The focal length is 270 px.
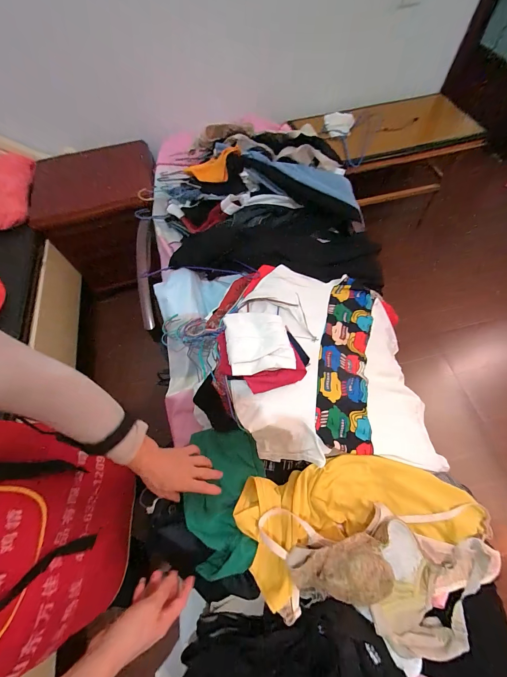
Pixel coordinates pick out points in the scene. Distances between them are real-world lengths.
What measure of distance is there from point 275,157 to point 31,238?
98.4cm

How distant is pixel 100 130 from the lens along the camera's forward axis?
103.7 centimetres

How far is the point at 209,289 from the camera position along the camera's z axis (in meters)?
0.81

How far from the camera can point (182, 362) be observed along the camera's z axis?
0.71m

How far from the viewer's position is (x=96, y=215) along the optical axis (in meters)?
1.08

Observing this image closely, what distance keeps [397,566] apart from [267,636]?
0.783ft

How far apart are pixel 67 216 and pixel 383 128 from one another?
4.619 feet

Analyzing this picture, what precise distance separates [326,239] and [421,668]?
3.193 feet

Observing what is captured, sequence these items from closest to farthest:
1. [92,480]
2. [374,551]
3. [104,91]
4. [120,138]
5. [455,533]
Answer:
[374,551] → [455,533] → [92,480] → [104,91] → [120,138]

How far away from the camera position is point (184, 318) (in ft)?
2.29

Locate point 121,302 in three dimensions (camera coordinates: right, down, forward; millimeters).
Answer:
(-632, -169, 1315)

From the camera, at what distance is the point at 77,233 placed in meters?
1.11

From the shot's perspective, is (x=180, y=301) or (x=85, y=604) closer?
(x=85, y=604)

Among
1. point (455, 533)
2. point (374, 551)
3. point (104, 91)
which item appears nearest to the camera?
point (374, 551)

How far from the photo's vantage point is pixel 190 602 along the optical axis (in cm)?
57.5

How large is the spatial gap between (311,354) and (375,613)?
436 mm

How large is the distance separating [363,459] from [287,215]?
0.75 metres

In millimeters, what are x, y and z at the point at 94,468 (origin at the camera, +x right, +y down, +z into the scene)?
(-326, 269, 559)

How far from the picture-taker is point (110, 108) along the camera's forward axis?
88.1cm

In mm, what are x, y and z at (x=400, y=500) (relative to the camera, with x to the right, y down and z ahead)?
(283, 314, 514)

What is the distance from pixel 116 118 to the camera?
0.94 metres

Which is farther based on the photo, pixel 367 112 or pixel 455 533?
pixel 367 112
